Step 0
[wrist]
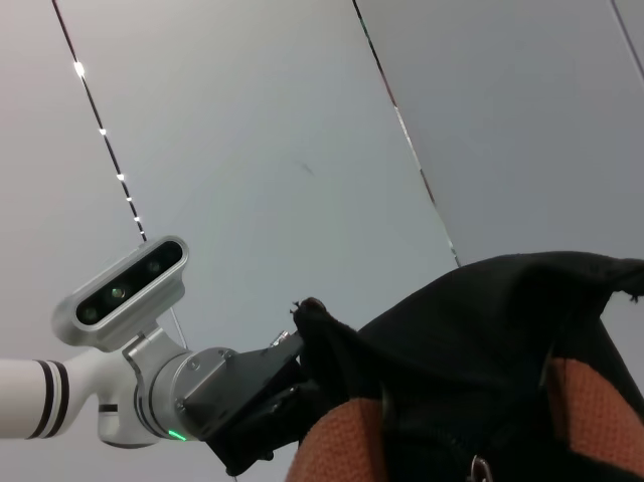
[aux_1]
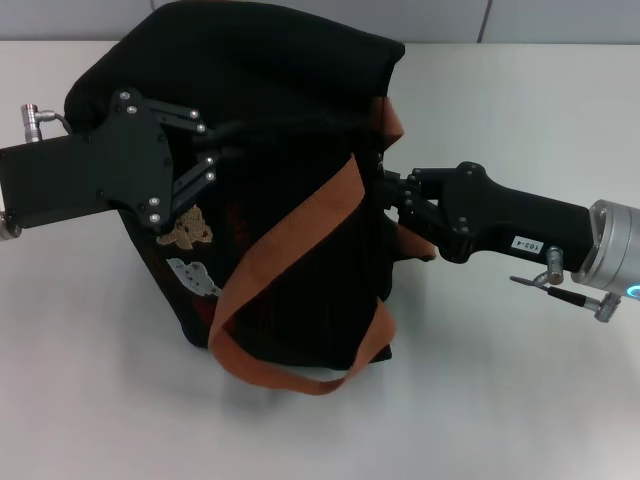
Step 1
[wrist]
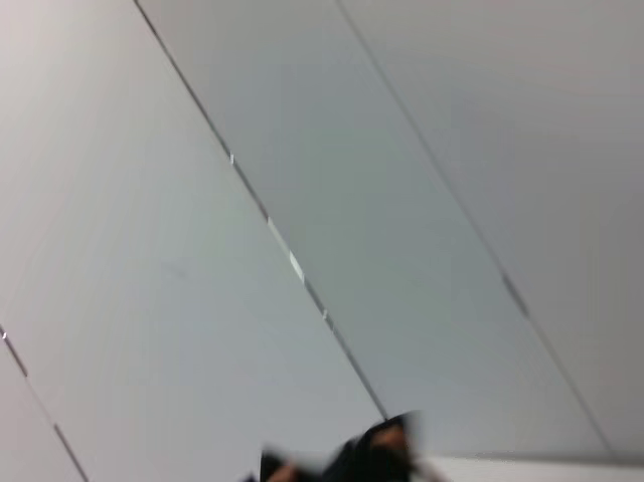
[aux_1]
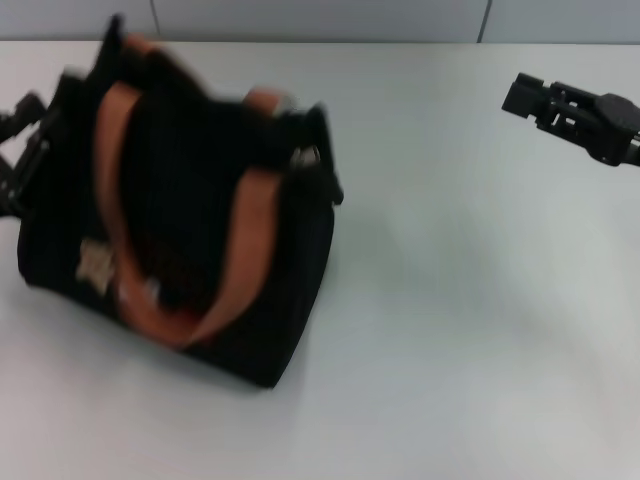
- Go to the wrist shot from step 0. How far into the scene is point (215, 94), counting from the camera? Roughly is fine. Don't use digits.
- Eighty-four centimetres.
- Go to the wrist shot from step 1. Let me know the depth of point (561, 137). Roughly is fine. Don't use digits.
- Fifty-nine centimetres.
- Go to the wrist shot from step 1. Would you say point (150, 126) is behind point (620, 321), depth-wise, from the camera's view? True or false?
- True.
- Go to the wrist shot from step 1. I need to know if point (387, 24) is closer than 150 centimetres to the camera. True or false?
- True.
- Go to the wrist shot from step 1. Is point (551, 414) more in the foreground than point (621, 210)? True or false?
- False.
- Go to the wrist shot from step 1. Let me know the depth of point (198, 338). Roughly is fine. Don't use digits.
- Ninety-one centimetres.
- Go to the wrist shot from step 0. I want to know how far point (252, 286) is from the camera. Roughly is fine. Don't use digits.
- Eighty-four centimetres.
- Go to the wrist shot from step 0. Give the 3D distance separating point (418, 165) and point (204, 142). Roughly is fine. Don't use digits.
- Thirty-two centimetres.
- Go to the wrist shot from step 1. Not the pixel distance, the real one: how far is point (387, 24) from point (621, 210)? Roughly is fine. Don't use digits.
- Thirty-one centimetres.
